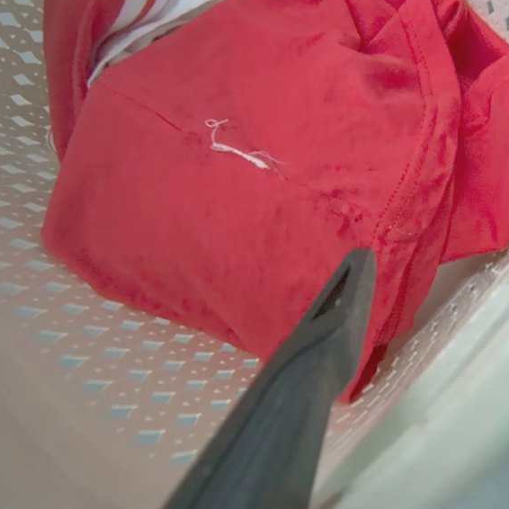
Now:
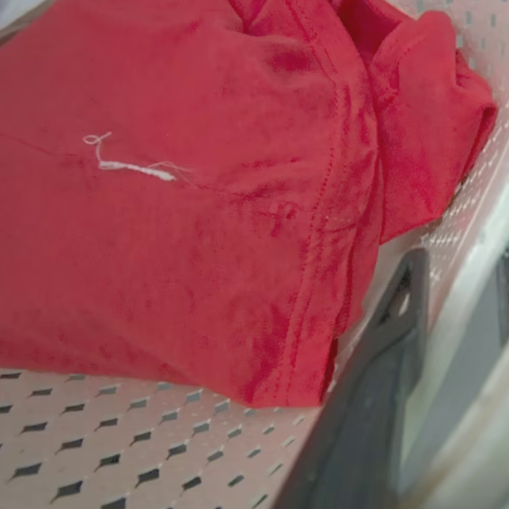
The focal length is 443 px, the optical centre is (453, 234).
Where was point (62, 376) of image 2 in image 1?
[150, 317]
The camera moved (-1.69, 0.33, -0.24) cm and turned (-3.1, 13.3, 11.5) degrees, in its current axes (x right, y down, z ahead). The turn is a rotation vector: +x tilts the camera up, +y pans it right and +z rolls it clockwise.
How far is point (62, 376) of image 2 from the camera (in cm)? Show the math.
Match in image 1: (150, 317)
Lens distortion: too large to triangulate
Depth by eye ≈ 15.9 cm
